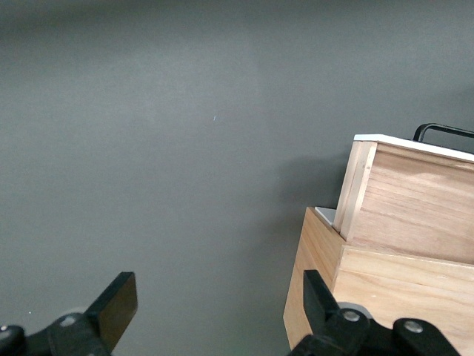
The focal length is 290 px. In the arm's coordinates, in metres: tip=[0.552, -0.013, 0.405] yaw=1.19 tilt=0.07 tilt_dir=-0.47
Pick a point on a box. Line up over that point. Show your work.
Box: pixel (385, 300)
Going straight down, the gripper lands at: (235, 180)
Offset right in the picture ≈ 0.207 m
Offset up in the picture ≈ -0.138 m
Picture right, in the arm's axes = (cos(yaw), sin(yaw)) = (cos(1.19), sin(1.19)) = (0.372, 0.928)
Picture up, in the arm's axes = (-sin(yaw), cos(yaw)) = (-0.928, 0.372)
Move = offset right × picture right + offset up × picture up = 0.207 × (0.372, 0.928) + (-0.138) × (-0.928, 0.372) = (0.205, 0.141) m
Target = tip + move = (0.552, -0.013) + (0.205, 0.141) = (0.757, 0.128) m
Distance to move = √(0.205² + 0.141²) = 0.249 m
Lined up to begin with (within 0.02 m)? 0.249 ≥ 0.02, so no
